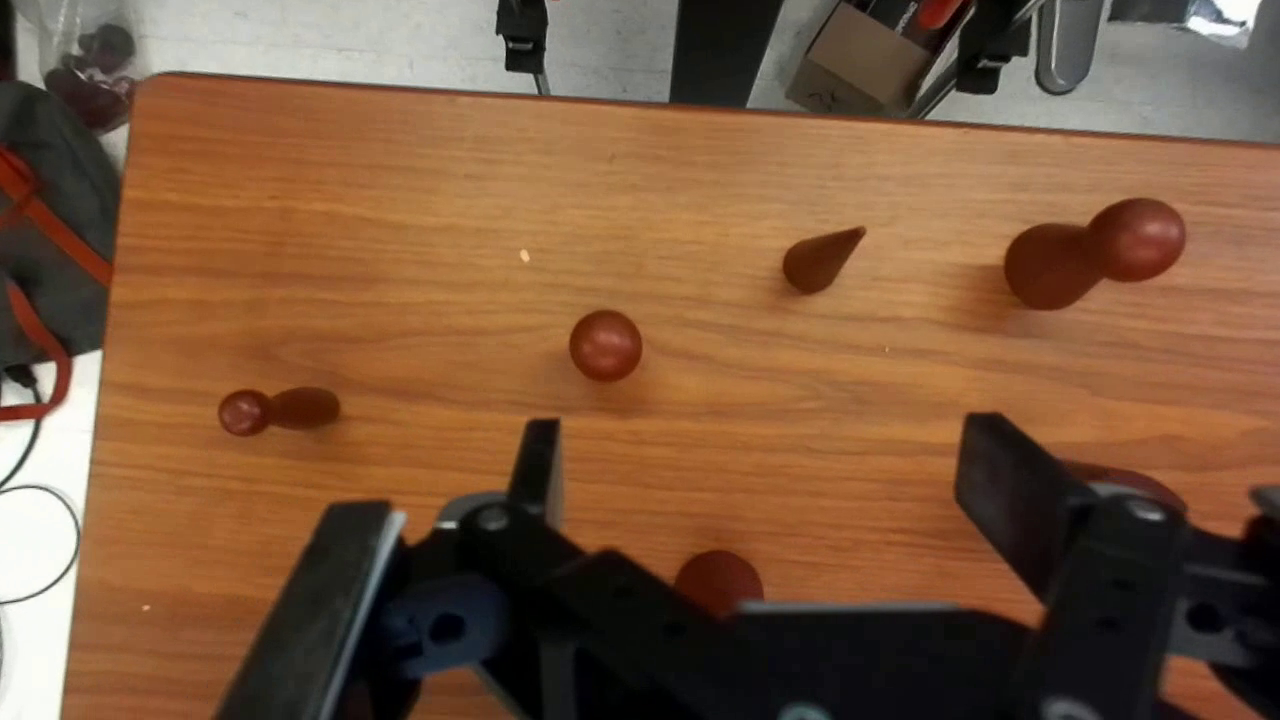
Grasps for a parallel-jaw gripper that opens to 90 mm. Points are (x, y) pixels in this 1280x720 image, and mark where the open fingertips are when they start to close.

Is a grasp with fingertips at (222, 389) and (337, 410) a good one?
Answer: Yes

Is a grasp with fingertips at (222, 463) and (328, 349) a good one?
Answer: Yes

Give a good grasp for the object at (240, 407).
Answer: [[274, 364], [280, 458]]

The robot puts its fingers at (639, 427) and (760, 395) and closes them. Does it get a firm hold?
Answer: No

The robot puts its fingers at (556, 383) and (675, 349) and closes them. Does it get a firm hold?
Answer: Yes

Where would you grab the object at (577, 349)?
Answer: [[572, 395], [647, 302]]

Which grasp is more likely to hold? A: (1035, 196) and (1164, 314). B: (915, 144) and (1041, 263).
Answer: A

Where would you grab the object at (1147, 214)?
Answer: [[1075, 190], [1115, 316]]

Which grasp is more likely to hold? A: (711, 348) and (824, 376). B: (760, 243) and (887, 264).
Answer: B

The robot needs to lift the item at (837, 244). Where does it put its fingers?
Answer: [[781, 240], [867, 275]]

